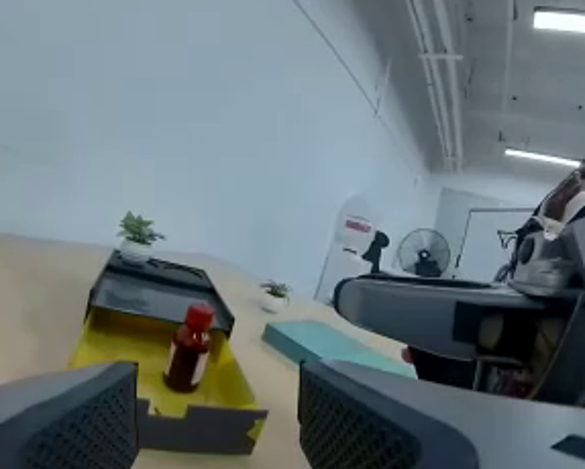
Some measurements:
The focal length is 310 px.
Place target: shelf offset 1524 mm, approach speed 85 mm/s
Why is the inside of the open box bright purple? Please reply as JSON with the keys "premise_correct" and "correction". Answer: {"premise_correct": false, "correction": "The inside of the open box is yellow, not purple."}
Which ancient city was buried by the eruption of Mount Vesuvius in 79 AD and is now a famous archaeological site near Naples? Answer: Pompeii was buried by the eruption of Mount Vesuvius in 79 AD.
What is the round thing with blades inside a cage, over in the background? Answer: A fan
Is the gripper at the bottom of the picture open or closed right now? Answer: The gripper is open, with a gap between its two jaws.
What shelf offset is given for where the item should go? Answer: 1524 mm
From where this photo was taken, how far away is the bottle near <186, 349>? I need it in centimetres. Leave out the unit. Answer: 32.6
